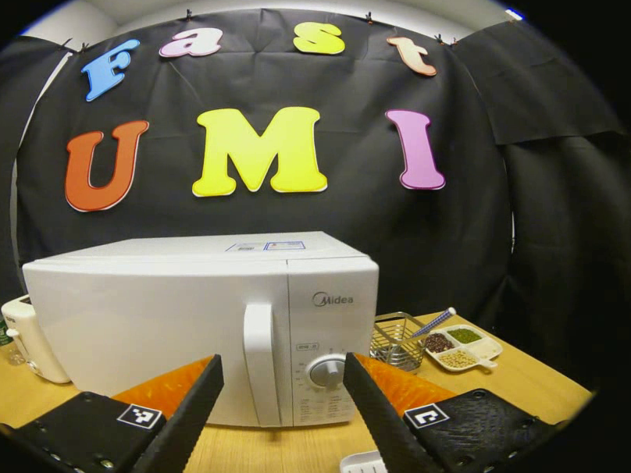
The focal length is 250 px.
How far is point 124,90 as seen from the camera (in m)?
0.48

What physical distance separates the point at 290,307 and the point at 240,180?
0.49 metres

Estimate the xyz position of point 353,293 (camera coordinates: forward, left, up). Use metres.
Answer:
(0.183, -0.029, -0.049)

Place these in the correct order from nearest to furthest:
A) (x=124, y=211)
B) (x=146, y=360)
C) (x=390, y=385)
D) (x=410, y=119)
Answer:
(x=390, y=385) → (x=146, y=360) → (x=124, y=211) → (x=410, y=119)

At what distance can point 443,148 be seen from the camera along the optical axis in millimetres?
665

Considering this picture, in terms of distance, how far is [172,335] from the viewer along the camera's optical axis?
6.56 inches

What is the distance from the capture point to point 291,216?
0.61m

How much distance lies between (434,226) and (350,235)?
0.846 feet

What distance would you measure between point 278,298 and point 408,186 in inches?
23.61

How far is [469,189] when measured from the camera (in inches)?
26.19

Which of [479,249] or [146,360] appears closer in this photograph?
[146,360]

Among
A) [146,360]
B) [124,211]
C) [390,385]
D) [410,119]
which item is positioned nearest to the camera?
[390,385]

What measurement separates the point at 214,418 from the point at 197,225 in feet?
1.62

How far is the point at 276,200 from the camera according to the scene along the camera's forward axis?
60.5cm

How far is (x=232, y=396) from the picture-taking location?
182 millimetres

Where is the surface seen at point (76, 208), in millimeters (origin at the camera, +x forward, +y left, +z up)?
(456, 661, 105)

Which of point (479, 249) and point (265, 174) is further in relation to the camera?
point (479, 249)

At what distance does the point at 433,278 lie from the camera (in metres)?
0.67

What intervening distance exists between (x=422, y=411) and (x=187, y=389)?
10.1 centimetres

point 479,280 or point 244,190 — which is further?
point 479,280

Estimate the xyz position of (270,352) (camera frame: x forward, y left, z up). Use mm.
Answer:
(159, 31, -95)

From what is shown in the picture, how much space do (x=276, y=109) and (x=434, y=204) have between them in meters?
0.53

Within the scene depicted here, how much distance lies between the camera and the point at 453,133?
0.66 meters
